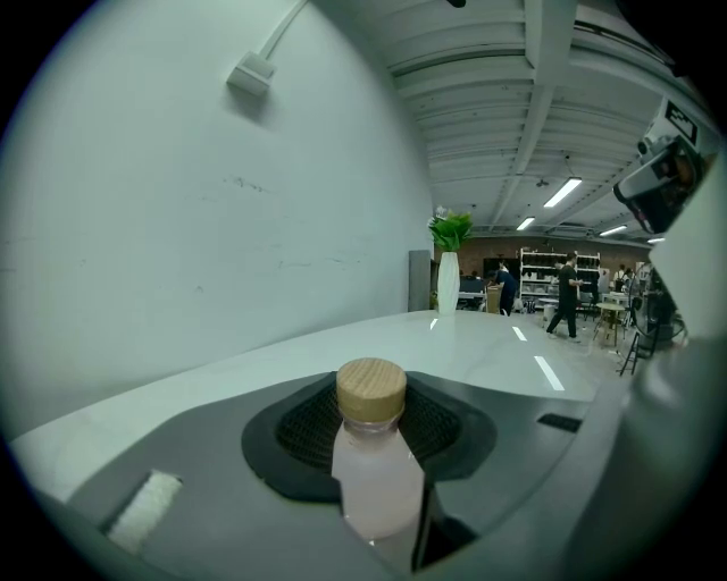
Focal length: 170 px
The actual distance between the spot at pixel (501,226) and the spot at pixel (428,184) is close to 413.9 centimeters.
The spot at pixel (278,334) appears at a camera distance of 33.3 centimeters.
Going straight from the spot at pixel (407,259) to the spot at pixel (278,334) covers 86.3 centimeters.
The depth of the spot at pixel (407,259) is 102.3 centimeters.
